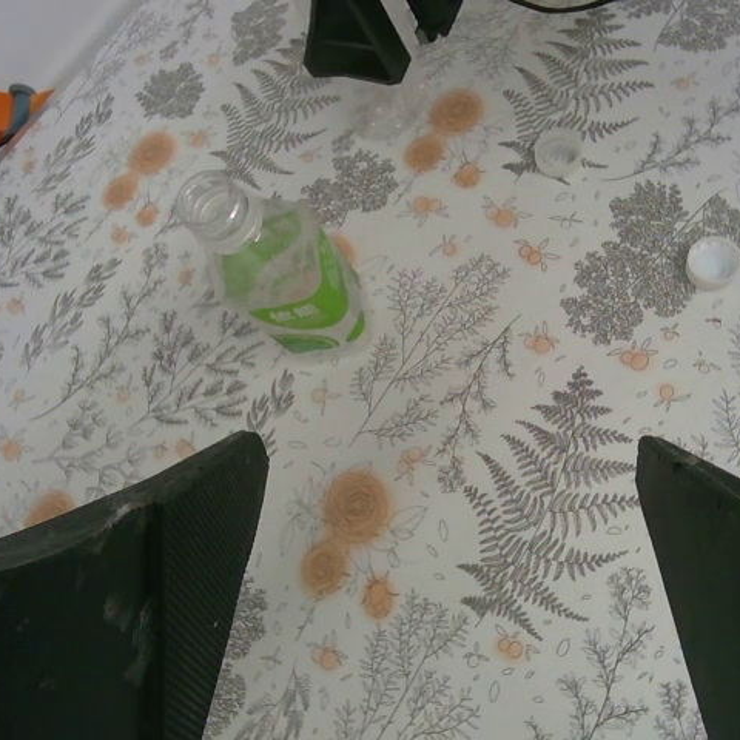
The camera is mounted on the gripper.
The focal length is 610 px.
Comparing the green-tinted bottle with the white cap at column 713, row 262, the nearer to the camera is the green-tinted bottle.
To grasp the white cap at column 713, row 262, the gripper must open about 31 mm.
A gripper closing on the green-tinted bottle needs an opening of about 66 mm.
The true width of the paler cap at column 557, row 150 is 31 mm.
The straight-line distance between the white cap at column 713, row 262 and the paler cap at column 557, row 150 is 132 mm.
